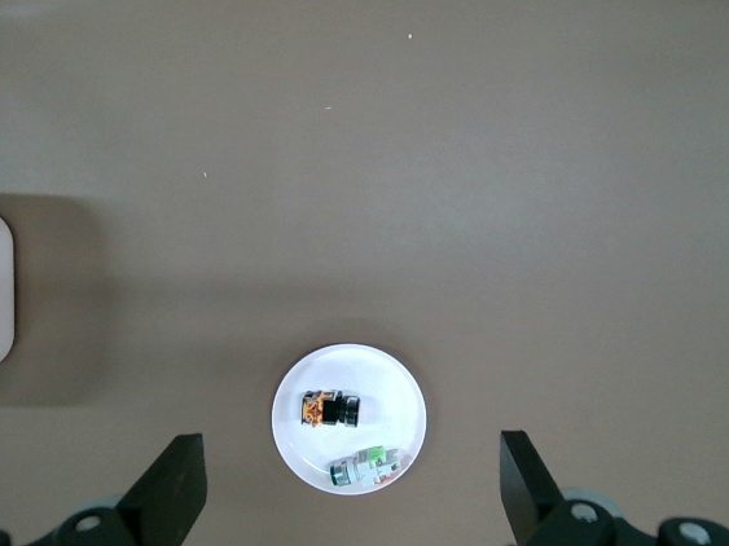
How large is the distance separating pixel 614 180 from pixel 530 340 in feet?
0.717

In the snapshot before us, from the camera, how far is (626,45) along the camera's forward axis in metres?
0.573

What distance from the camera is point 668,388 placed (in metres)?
0.603

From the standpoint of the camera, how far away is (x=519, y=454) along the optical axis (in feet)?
0.429

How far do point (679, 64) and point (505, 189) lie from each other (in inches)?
10.11

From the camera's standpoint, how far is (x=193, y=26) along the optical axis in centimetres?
58.9

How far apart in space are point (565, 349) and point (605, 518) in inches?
21.27

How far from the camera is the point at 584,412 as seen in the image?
0.608 m

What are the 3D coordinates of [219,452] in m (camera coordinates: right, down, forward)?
(-0.178, 0.220, 0.627)

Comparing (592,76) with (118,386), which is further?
(118,386)

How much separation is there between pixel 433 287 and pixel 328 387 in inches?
6.86

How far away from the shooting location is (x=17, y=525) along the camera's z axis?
64.1 cm

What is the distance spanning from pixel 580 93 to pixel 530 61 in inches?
2.83

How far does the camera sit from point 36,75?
23.60 inches

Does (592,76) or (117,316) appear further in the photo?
(117,316)

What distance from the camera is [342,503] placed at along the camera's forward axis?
627 mm

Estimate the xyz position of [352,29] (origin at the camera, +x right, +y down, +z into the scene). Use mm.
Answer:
(-14, -288, 583)

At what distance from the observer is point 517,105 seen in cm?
58.3

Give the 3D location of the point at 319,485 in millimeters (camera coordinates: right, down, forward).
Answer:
(-54, 255, 608)

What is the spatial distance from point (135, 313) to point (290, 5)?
0.413 meters
